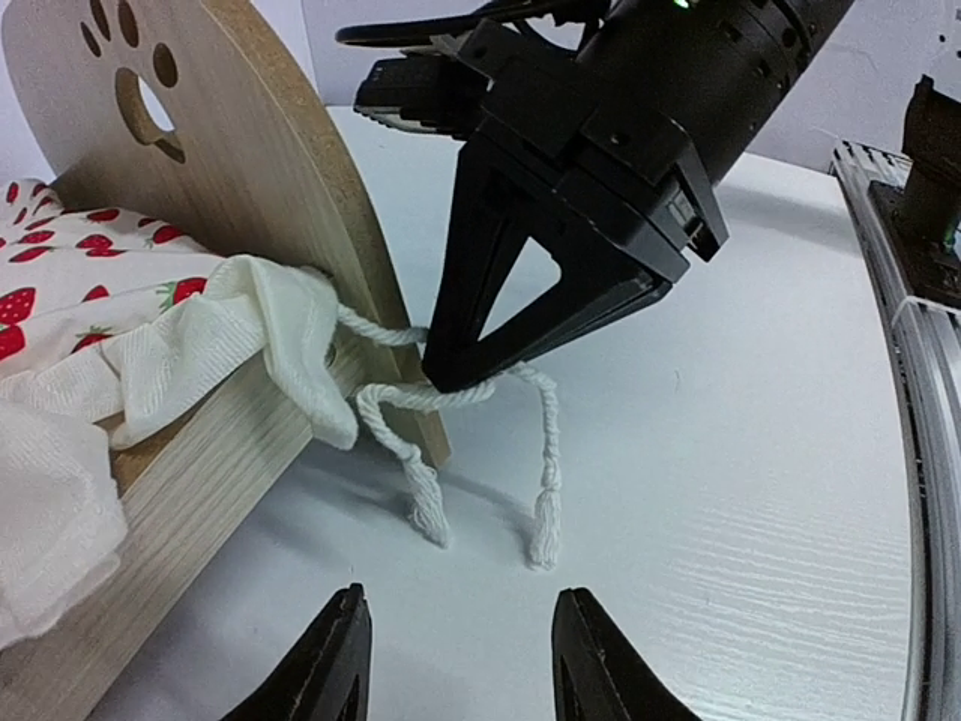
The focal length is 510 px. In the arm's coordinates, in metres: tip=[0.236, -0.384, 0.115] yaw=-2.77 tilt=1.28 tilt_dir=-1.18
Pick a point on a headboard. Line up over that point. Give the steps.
Headboard: at (256, 196)
Where the gripper would land: (489, 698)
Error right in the picture ≈ -0.063 m
Error up in the picture ≈ 0.111 m
Picture right, in the arm's axes = (cos(yaw), sin(yaw)) = (cos(-2.77), sin(-2.77)) = (-0.932, -0.363)
Picture up, in the arm's axes = (-sin(yaw), cos(yaw)) = (0.363, -0.932)
Move = error right * picture right + error up * picture up = -0.063 * (-0.932, -0.363) + 0.111 * (0.363, -0.932) = (0.099, -0.081) m
Target = tip + move = (0.236, -0.384) + (0.099, -0.081) = (0.335, -0.465) m
Length of the move = sqrt(0.099^2 + (-0.081)^2) = 0.128 m
Lined up already (within 0.02 m)? 0.128 >= 0.02, so no
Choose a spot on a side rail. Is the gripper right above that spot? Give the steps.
Side rail: at (210, 481)
Where the gripper would land: (489, 698)
Error right in the picture ≈ -0.079 m
Error up in the picture ≈ 0.043 m
Picture right, in the arm's axes = (cos(yaw), sin(yaw)) = (cos(-2.77), sin(-2.77)) = (-0.932, -0.363)
Picture up, in the arm's axes = (-sin(yaw), cos(yaw)) = (0.363, -0.932)
Move = error right * picture right + error up * picture up = -0.079 * (-0.932, -0.363) + 0.043 * (0.363, -0.932) = (0.089, -0.011) m
Target = tip + move = (0.236, -0.384) + (0.089, -0.011) = (0.325, -0.395) m
Length of the move = sqrt(0.089^2 + (-0.011)^2) = 0.090 m
Lined up (within 0.02 m)? 0.090 >= 0.02, so no
